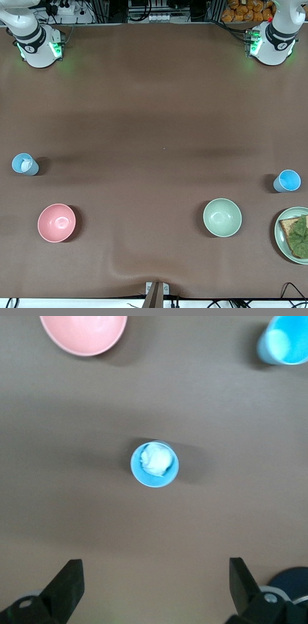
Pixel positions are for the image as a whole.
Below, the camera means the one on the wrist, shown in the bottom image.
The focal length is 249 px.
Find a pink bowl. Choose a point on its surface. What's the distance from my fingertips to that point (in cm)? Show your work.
Where the fingertips would meet: at (157, 561), depth ≈ 16.4 cm
Pink bowl: at (84, 332), depth ≈ 41.6 cm
Forward = object depth - fingertip depth = 41.6 - 16.4 = 25.2 cm
Right of the fingertips ≈ -14.0 cm
Down from the fingertips ≈ -29.4 cm
Straight-line distance = √(forward² + right² + down²) = √(25.2² + (-14.0)² + (-29.4)²) = 41.2 cm
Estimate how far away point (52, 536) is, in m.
0.54
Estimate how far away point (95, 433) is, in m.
0.47
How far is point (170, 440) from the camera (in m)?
0.47
